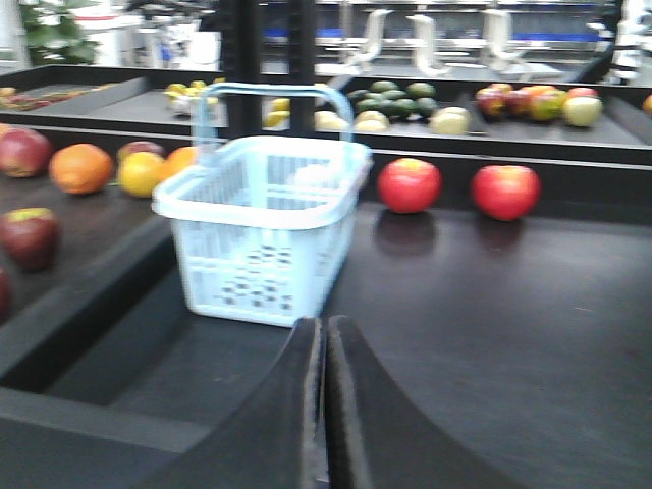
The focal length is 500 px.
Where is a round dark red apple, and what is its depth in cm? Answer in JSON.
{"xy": [25, 150], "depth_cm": 100.7}
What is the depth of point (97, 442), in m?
0.347
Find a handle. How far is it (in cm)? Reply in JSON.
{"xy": [202, 137], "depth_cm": 60.8}
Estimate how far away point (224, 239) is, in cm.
52.6
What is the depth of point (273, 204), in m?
0.774
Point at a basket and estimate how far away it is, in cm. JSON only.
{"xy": [261, 213], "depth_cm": 48.4}
